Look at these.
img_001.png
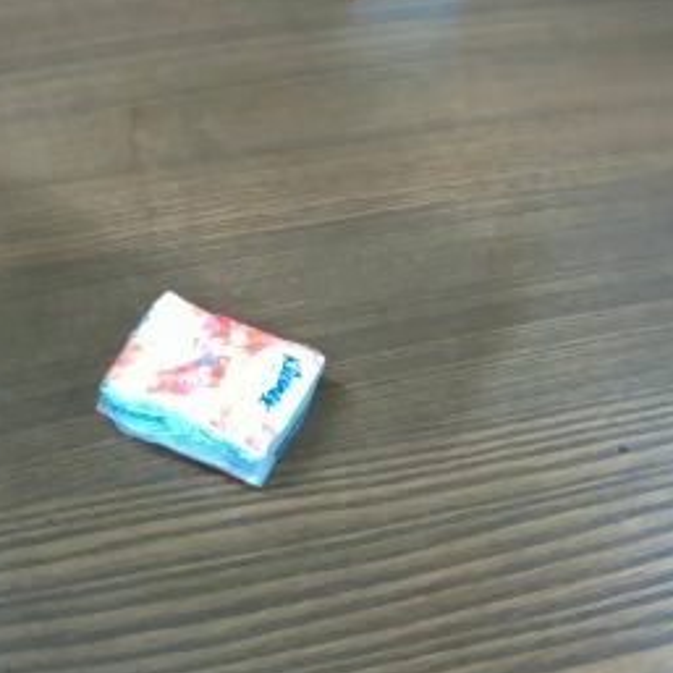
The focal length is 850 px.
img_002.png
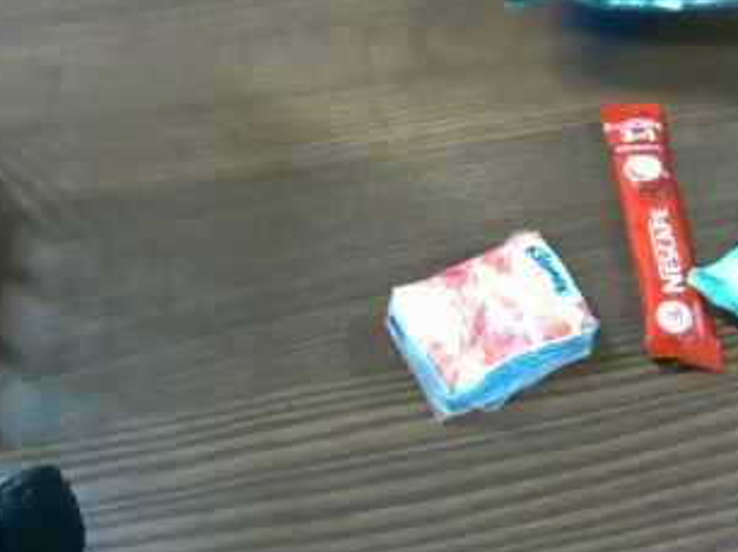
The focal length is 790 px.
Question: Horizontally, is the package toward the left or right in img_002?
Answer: right

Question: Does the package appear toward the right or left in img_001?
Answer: left

